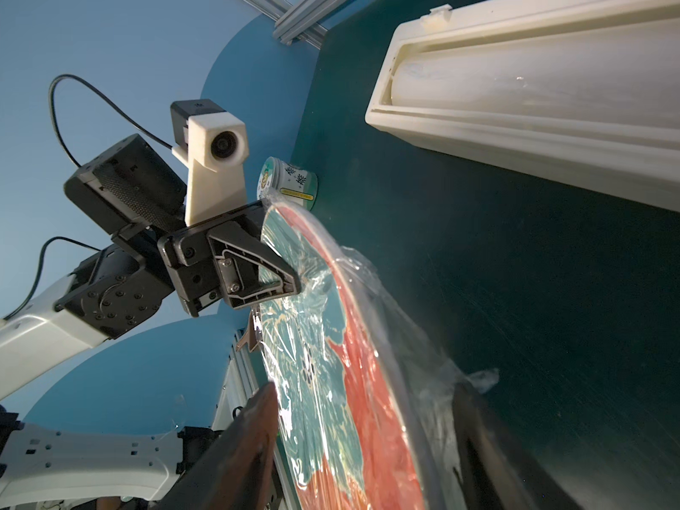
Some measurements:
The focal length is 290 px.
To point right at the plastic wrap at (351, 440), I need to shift 0.3 cm left and 3.9 cm down.
